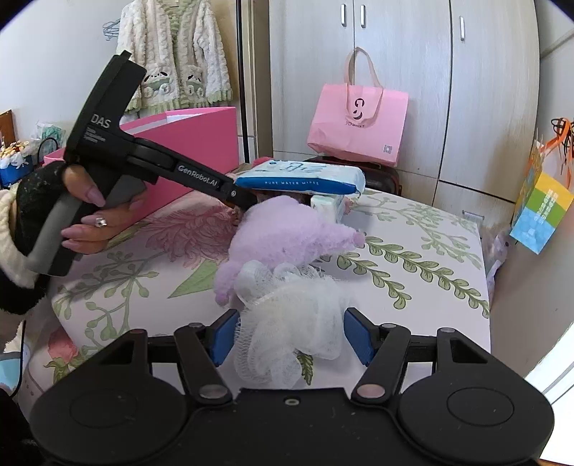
Of the spot at (506, 230) and the spot at (182, 324), nearest the camera position is the spot at (182, 324).
Between the spot at (182, 324) and the spot at (311, 103), the distance is 99.7 cm.
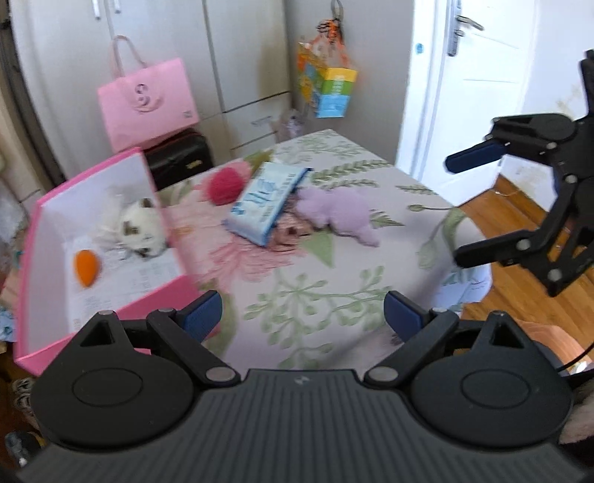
Of the spot at (309, 102) and the spot at (219, 150), nearest the camera position is the spot at (309, 102).
Between the spot at (309, 102) and the spot at (113, 86), the distance is 69.8 cm.
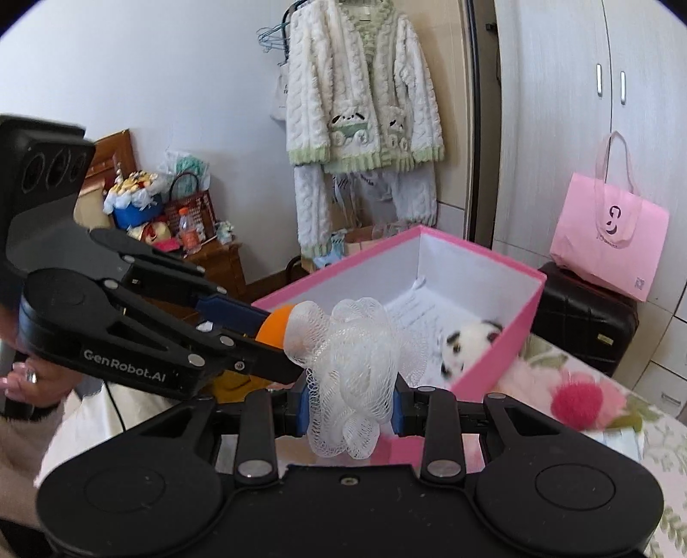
Of the spot at (104, 426) and the spot at (217, 116), nearest the camera position is the spot at (104, 426).
Between the spot at (390, 240) and the spot at (529, 289), the distance is 19.5 cm.
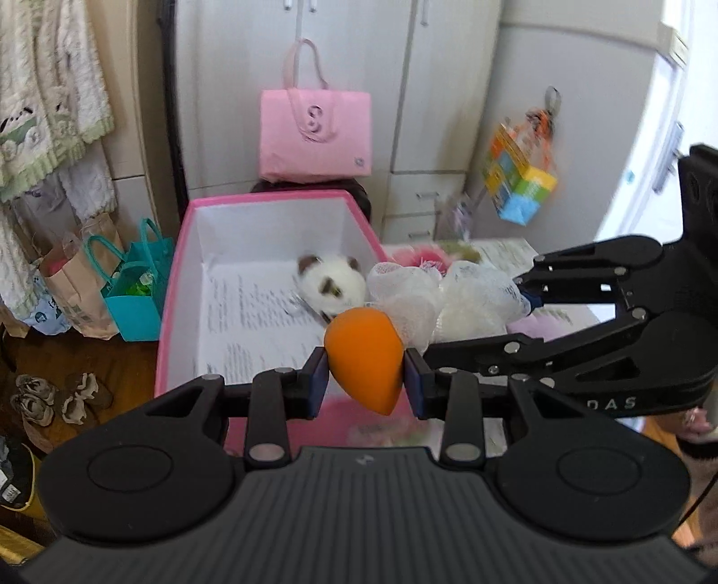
Of the spot at (301, 305) and the spot at (132, 50), nearest the camera position is the spot at (301, 305).
Between the spot at (249, 280) and the spot at (610, 154), the distance is 86.2 cm.
